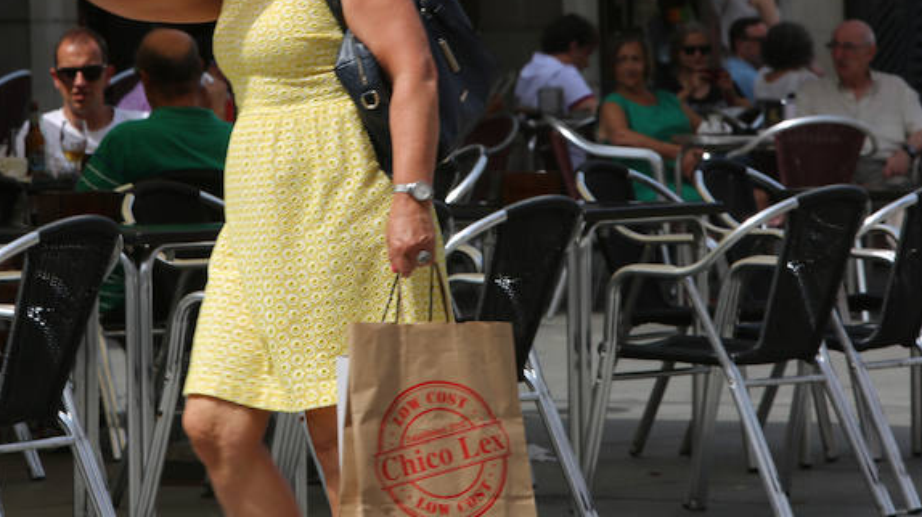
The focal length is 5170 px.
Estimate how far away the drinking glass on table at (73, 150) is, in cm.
1734.4
